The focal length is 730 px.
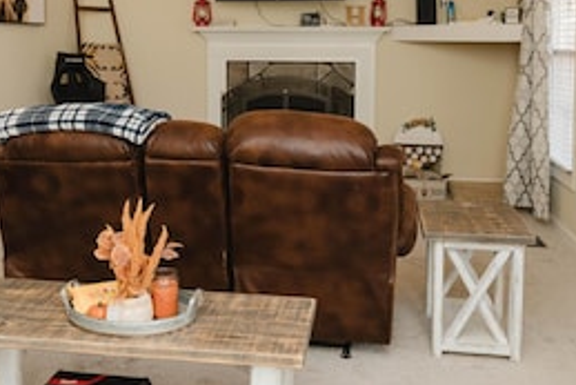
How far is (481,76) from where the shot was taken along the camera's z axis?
20.4ft

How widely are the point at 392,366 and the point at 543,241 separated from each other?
7.25 ft

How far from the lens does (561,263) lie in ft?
14.2

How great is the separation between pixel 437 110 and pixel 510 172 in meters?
1.03

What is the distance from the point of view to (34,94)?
5.55 metres

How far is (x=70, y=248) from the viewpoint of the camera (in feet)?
9.59

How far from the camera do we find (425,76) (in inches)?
246

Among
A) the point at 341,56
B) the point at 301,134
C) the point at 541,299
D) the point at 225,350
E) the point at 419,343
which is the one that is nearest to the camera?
the point at 225,350

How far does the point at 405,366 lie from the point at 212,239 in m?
0.90

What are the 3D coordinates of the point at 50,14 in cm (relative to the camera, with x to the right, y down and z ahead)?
(-194, -144, 568)

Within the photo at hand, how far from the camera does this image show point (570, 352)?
3.16 metres

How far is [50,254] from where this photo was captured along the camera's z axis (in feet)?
9.70

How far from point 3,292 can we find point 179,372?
33.4 inches

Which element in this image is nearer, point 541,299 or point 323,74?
point 541,299

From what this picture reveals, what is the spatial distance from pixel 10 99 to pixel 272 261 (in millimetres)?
3228

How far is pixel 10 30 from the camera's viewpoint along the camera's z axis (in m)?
5.08

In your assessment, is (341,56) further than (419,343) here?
Yes

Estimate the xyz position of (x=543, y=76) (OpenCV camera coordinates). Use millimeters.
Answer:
(1763, -813, 5037)

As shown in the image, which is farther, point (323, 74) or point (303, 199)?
point (323, 74)

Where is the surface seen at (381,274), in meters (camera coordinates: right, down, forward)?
(0.34, 0.29, 2.79)

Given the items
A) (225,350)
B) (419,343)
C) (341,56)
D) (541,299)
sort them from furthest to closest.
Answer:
(341,56)
(541,299)
(419,343)
(225,350)

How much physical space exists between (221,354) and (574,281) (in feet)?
8.91

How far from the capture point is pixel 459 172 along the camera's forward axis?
21.1ft
